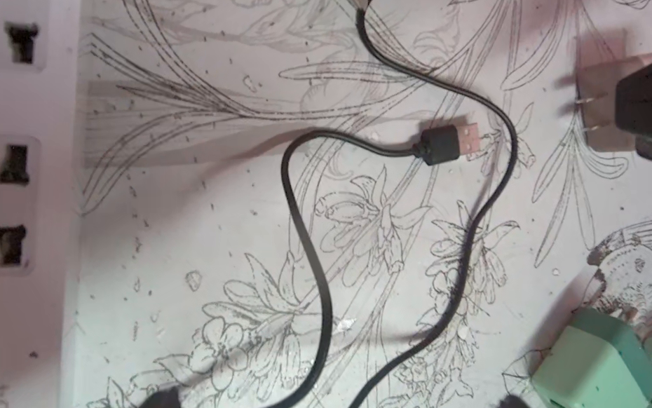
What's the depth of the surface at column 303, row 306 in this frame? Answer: 188 mm
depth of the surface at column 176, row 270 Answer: 170 mm
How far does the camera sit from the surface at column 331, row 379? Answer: 195 mm
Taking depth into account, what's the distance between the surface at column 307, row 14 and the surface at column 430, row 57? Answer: 58 mm
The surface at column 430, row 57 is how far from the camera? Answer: 202 mm
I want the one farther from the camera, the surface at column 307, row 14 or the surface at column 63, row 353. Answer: The surface at column 307, row 14
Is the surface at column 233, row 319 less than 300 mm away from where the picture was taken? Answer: Yep
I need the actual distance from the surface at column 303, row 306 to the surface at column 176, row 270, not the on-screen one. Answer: 49 mm
